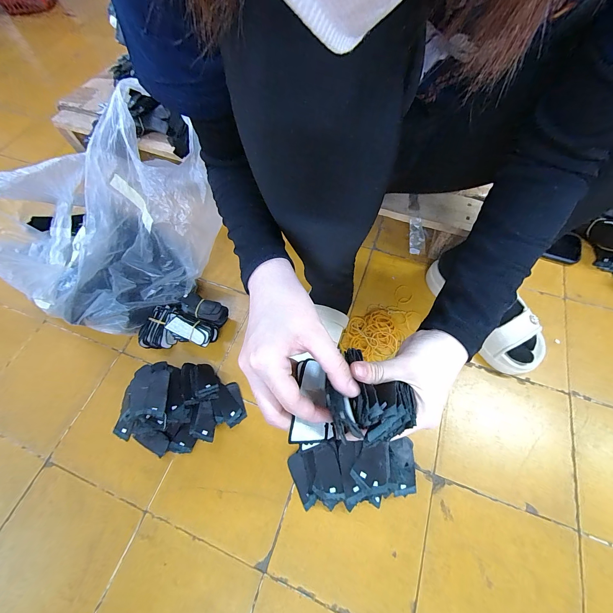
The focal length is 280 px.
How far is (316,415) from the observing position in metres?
0.221

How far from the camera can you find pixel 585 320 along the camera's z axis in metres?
0.536

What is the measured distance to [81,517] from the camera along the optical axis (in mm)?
431

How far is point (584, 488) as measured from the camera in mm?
414

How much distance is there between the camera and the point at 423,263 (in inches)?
24.09

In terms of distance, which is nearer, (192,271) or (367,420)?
(367,420)

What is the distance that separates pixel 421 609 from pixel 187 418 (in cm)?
42.1

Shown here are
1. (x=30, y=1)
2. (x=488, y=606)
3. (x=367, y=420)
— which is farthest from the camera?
(x=30, y=1)

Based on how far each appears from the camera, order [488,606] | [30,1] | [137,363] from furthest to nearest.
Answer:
[30,1], [137,363], [488,606]

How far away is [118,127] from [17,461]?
1.883 ft

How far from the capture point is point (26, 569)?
15.87 inches

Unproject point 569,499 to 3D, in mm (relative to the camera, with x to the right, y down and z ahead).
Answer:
(384, 282, 410)

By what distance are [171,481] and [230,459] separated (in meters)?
0.098

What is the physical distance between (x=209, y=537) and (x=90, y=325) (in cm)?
41.8

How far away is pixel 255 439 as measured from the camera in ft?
1.533

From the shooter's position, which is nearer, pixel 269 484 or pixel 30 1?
pixel 269 484

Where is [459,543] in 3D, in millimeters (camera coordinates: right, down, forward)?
(215, 332, 393)

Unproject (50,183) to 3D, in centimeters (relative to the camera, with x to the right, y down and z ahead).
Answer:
(-37.8, -18.2, 41.4)

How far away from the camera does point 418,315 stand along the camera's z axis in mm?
561

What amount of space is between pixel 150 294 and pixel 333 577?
541 millimetres

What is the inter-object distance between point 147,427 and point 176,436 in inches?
1.89

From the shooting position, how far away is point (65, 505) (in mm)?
439

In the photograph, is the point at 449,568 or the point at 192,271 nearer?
the point at 449,568
